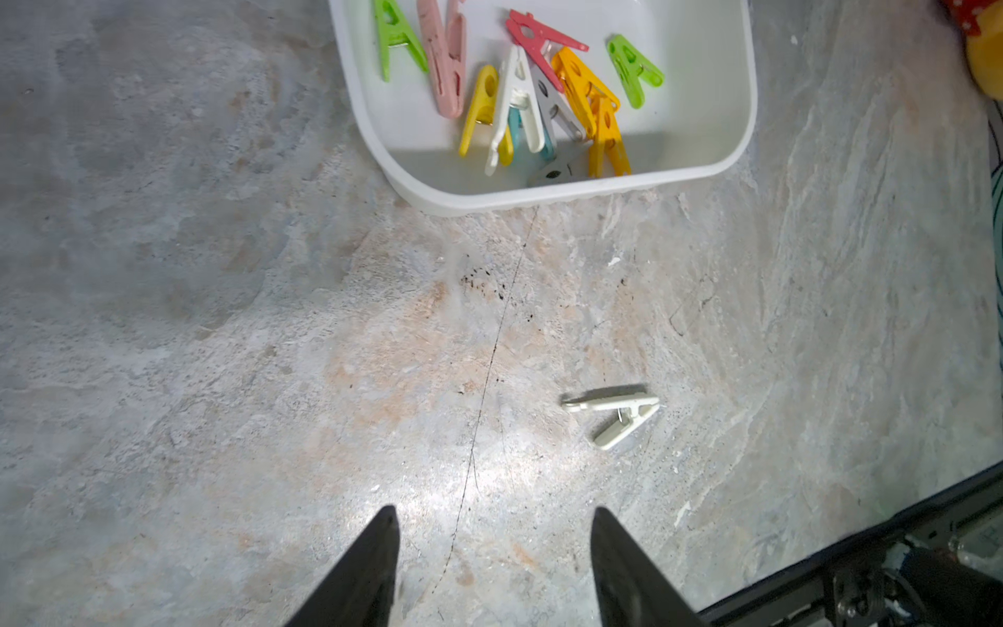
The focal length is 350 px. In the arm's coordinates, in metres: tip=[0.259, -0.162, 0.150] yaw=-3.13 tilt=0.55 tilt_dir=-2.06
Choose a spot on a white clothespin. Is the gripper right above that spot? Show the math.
White clothespin: pixel (614, 403)
Spot straight below the gripper: (433, 404)
Error right in the image: about 0.130 m
Error up in the image: about -0.006 m
Image right, in the arm's axes = (cos(yaw), sin(yaw)) = (cos(-3.13), sin(-3.13)) = (-1.000, -0.012)
Image up, in the arm's axes = (-sin(yaw), cos(yaw)) = (0.012, -1.000)
Move = error right * image right + error up * image up = 0.130 * (-1.000, -0.012) + (-0.006) * (0.012, -1.000) = (-0.130, 0.004) m
New position = tip + move = (0.259, -0.162) + (-0.130, 0.004) = (0.129, -0.158) m
Distance to move = sqrt((-0.130)^2 + 0.004^2) = 0.130 m
Lined up (within 0.02 m)? 0.130 >= 0.02, so no
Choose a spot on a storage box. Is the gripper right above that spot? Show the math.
Storage box: pixel (542, 199)
Spot straight below the gripper: (433, 404)
Error right in the image: about 0.049 m
Error up in the image: about 0.110 m
Image right, in the arm's axes = (cos(yaw), sin(yaw)) = (cos(-3.13), sin(-3.13)) = (-1.000, -0.012)
Image up, in the arm's axes = (-sin(yaw), cos(yaw)) = (0.012, -1.000)
Move = error right * image right + error up * image up = 0.049 * (-1.000, -0.012) + 0.110 * (0.012, -1.000) = (-0.048, -0.111) m
New position = tip + move = (0.259, -0.162) + (-0.048, -0.111) = (0.211, -0.273) m
Distance to move = sqrt((-0.048)^2 + (-0.111)^2) = 0.121 m
Lined up (within 0.02 m)? 0.121 >= 0.02, so no
